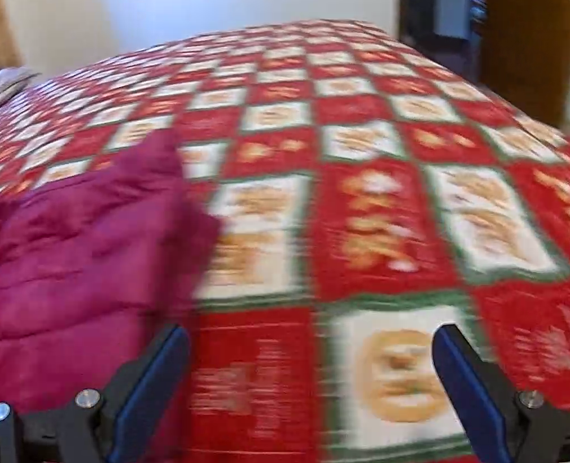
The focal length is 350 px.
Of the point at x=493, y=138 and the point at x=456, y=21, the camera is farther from the point at x=456, y=21.
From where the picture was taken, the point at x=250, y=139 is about 37.9 cm away.
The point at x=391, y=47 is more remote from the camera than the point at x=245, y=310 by 50.7 cm.
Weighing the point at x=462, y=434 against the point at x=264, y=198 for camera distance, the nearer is the point at x=462, y=434.
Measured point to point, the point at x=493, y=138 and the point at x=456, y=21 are 415.9 cm apart.
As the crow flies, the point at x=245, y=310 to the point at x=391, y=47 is 75.0 cm.
